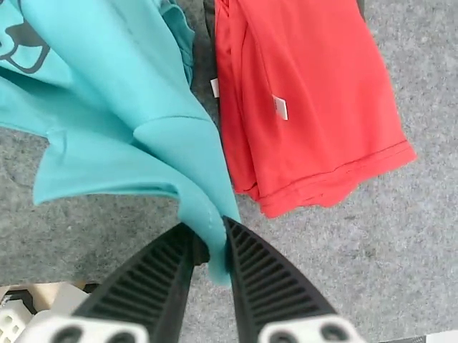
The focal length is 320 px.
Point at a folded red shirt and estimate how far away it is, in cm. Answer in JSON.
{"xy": [300, 106], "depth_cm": 24.4}
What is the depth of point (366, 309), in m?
0.342
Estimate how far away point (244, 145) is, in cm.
24.1
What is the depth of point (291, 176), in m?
0.255
